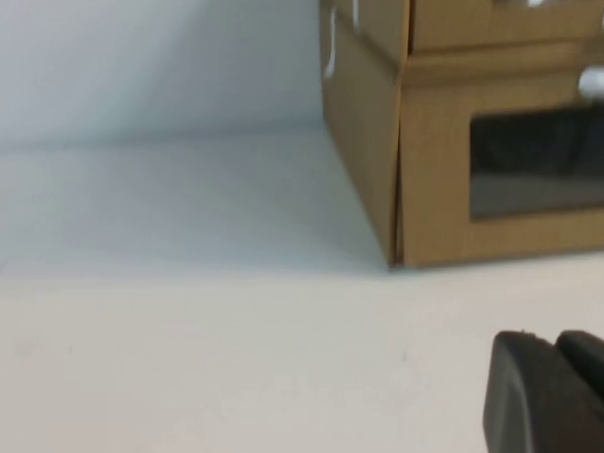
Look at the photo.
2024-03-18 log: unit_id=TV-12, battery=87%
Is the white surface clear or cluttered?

Mostly clear

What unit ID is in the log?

TV-12

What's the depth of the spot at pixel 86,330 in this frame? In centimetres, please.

Approximately 42.6 cm

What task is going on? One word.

Unclear

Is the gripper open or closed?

Closed, or nearly so

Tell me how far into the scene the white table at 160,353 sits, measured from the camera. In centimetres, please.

Approximately 39.9 cm

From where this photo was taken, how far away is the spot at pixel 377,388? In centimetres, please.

Approximately 36.0 cm

